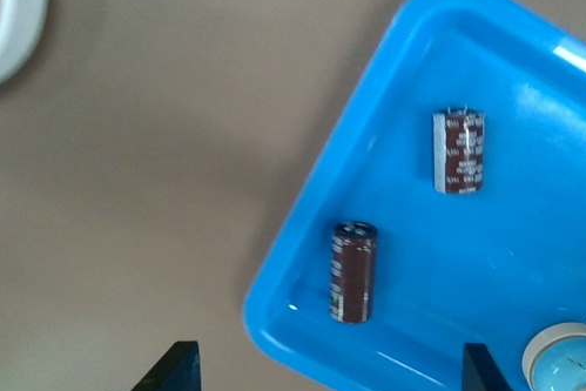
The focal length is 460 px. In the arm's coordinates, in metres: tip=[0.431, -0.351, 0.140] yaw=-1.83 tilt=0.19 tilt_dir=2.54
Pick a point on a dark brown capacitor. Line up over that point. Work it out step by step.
Dark brown capacitor: pixel (354, 238)
Going straight down, the gripper lands at: (354, 248)
Error right in the picture ≈ 0.000 m
Error up in the picture ≈ 0.006 m
Picture right, in the arm's axes = (cos(yaw), sin(yaw)) = (cos(-1.83), sin(-1.83)) = (-0.256, -0.967)
Picture up, in the arm's axes = (-sin(yaw), cos(yaw)) = (0.967, -0.256)
Move = error right × picture right + error up × picture up = 0.000 × (-0.256, -0.967) + 0.006 × (0.967, -0.256) = (0.006, -0.002) m
Target = tip + move = (0.431, -0.351) + (0.006, -0.002) = (0.437, -0.353) m
Length of the move = √(0.006² + (-0.002)²) = 0.006 m
Lined up before the move (within 0.02 m)? 0.006 < 0.02, so yes
